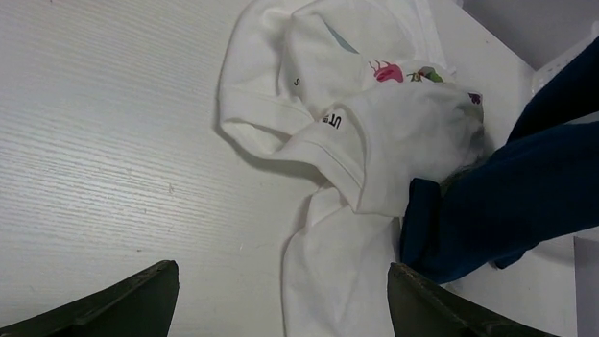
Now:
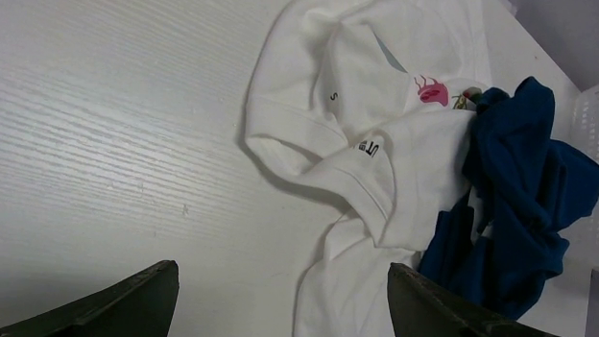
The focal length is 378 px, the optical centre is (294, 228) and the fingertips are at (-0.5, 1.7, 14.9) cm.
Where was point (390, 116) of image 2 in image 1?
[349, 93]
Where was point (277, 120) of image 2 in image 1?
[248, 107]
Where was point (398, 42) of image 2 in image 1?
[350, 30]
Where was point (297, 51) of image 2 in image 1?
[259, 45]
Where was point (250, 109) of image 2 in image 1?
[222, 98]
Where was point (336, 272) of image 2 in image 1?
[318, 237]
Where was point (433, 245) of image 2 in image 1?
[410, 213]
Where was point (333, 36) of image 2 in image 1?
[289, 28]
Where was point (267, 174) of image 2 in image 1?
[243, 154]
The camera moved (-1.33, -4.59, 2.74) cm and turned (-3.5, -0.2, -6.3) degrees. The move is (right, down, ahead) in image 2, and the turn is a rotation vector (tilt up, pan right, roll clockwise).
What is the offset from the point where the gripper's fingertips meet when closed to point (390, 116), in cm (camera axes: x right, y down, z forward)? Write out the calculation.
In image 1: (349, 93)
Lens distortion: small
With the camera's turn undone = (349, 93) rotated by (3.5, 0.2, 6.3) degrees = (368, 73)
Disparity in y = 73 - 116 = -43 px
Pixels from centre = 73 - 228 = -155 px
Depth = (focal length * move down - pixels from centre * move ahead) / disparity = (378 * (-4.59) - (-155) * 2.74) / (-43) = (-1735.02 - (-424.7)) / (-43) = -1310.32 / (-43) = 30.5 cm
Right of the camera = (x - centre x) * depth / focal length = (390 - 294) * 30.5 / 378 = 7.7 cm
Down from the camera = (y - centre y) * depth / focal length = (116 - 228) * 30.5 / 378 = -9.0 cm
Offset = (right, down, depth) - fingertips = (7.7, -9.0, 30.5) - (-0.5, 1.7, 14.9) = (8.2, -10.7, 15.6) cm
Is that point where the fingertips would close? no
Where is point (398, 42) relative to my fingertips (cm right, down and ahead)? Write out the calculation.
In image 1: (350, 30)
Lens distortion: small
With the camera's turn undone = (350, 30) rotated by (3.5, 0.2, 6.3) degrees = (377, 7)
Disparity in y = 7 - 42 = -35 px
Pixels from centre = 7 - 228 = -221 px
Depth = (focal length * move down - pixels from centre * move ahead) / disparity = (378 * (-4.59) - (-221) * 2.74) / (-35) = (-1735.02 - (-605.54)) / (-35) = -1129.48 / (-35) = 32.3 cm
Right of the camera: about 9.0 cm
Down from the camera: about -16.0 cm
Offset = (right, down, depth) - fingertips = (9.0, -16.0, 32.3) - (-0.5, 1.7, 14.9) = (9.5, -17.7, 17.4) cm
Is that point where the fingertips would close? no
